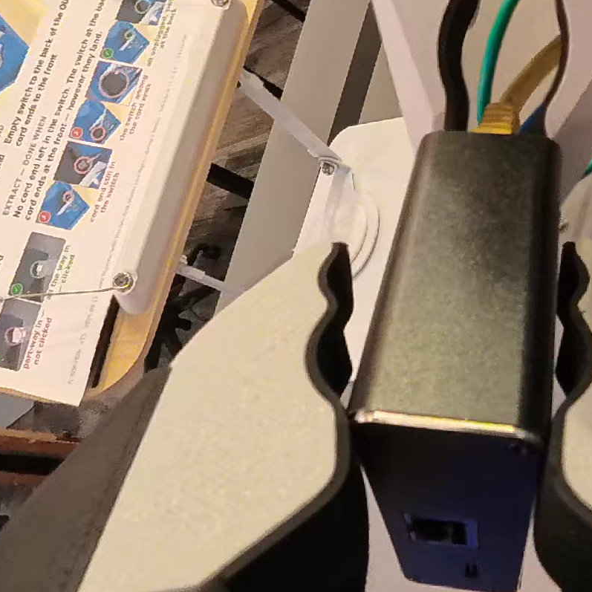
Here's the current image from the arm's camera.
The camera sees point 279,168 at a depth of 69 cm.
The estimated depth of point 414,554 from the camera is 11 cm.
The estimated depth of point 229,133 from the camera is 292 cm.
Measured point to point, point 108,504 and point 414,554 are 5 cm apart.
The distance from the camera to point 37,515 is 8 cm.
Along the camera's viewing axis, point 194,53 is 40 cm out.
